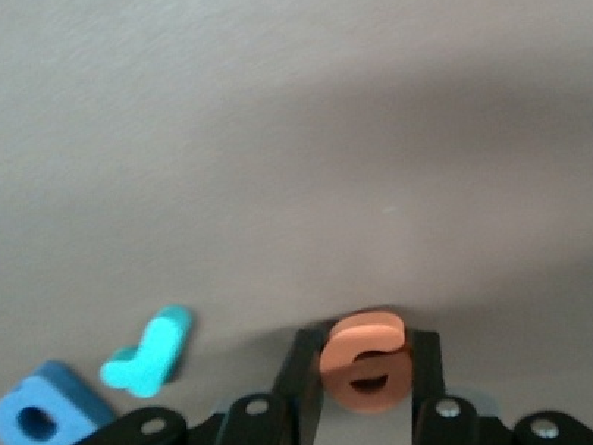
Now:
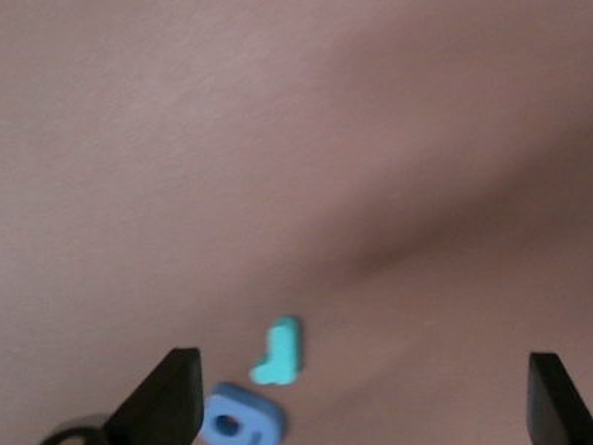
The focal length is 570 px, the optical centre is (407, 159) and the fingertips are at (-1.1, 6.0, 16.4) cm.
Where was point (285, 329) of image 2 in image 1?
[172, 325]
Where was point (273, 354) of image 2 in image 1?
[144, 351]
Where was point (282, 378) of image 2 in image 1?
[142, 387]
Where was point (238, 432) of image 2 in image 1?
[47, 437]
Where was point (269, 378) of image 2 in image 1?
[124, 381]
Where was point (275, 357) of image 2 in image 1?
[144, 356]
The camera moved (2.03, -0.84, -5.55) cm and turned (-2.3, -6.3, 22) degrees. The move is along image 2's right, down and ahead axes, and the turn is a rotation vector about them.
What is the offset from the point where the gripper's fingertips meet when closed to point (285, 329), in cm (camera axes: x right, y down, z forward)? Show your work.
Same point in image 1: (172, 325)
Lens distortion: small
With the camera's turn undone = (172, 325) rotated by (2.3, 6.3, -22) degrees = (314, 357)
Disparity in x = 314 - 285 = 29 px
Pixels from centre = 314 - 407 = -93 px
Depth = (focal length × move right - pixels from centre × move ahead) / disparity = (570 × 2.03 - (-93) × (-5.55)) / 29 = (1157.1 - 516.15) / 29 = 640.95 / 29 = 22.1 cm
Right of the camera = (x - centre x) × depth / focal length = (285 - 407) × 22.1 / 570 = -4.7 cm
Down from the camera = (y - centre y) × depth / focal length = (329 - 159) × 22.1 / 570 = 6.6 cm
Offset = (right, down, depth) - fingertips = (-4.7, 6.6, 22.1) - (-1.1, 6.0, 16.4) = (-3.6, 0.6, 5.7) cm
Is that point where the fingertips would close? no
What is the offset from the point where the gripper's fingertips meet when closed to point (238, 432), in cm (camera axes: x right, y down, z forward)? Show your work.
Same point in image 1: (47, 437)
Lens distortion: small
With the camera's turn undone = (47, 437) rotated by (2.3, 6.3, -22) degrees = (248, 491)
Disparity in y = 491 - 432 = 59 px
Pixels from centre = 491 - 159 = 332 px
Depth = (focal length × move down - pixels from centre × move ahead) / disparity = (570 × (-0.84) - 332 × (-5.55)) / 59 = (-478.8 - (-1842.6)) / 59 = 1363.8 / 59 = 23.1 cm
Right of the camera = (x - centre x) × depth / focal length = (238 - 407) × 23.1 / 570 = -6.8 cm
Down from the camera = (y - centre y) × depth / focal length = (432 - 159) × 23.1 / 570 = 11.1 cm
Offset = (right, down, depth) - fingertips = (-6.8, 11.1, 23.1) - (-1.1, 6.0, 16.4) = (-5.7, 5.1, 6.7) cm
Is that point where the fingertips would close? no
